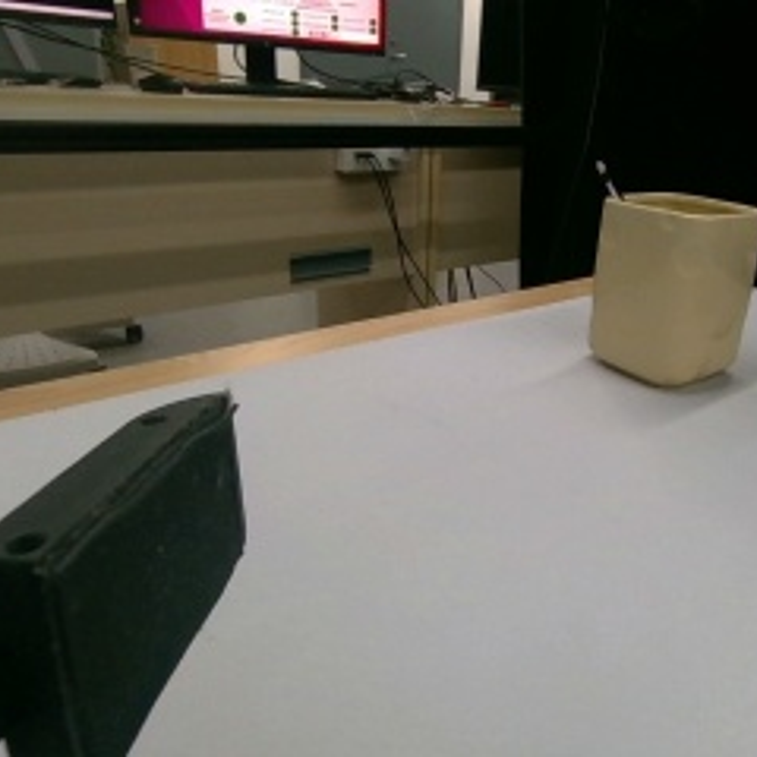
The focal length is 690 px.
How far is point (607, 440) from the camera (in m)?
0.37
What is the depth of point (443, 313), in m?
0.57
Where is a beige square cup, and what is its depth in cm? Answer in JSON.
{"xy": [679, 241], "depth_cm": 39.3}
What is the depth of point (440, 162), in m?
1.64
